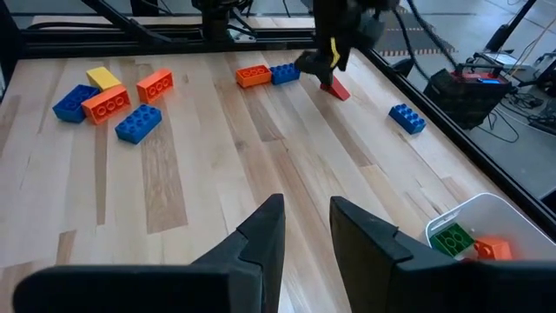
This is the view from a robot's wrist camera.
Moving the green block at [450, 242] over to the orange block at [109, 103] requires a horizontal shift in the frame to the left.
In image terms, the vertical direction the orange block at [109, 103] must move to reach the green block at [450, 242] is down.
